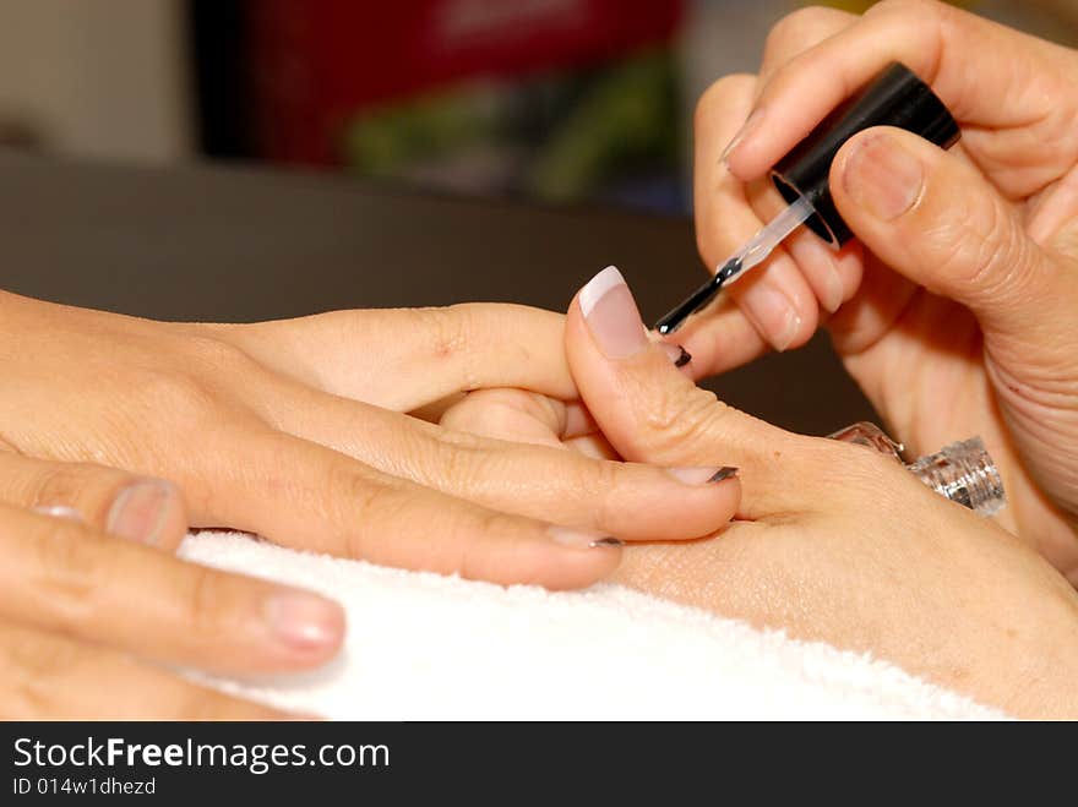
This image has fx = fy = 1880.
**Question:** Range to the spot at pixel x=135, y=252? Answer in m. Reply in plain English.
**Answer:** 0.427 m or so.

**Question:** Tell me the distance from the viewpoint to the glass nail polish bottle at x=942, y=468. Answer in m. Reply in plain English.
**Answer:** The camera is 0.333 m from the glass nail polish bottle at x=942, y=468.

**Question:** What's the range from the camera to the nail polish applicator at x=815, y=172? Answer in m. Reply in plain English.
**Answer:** The camera is 0.346 m from the nail polish applicator at x=815, y=172.

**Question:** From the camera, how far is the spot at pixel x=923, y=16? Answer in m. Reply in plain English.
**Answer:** I'd estimate 0.351 m.

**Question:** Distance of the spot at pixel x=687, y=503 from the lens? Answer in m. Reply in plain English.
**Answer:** Roughly 0.301 m from the viewpoint.

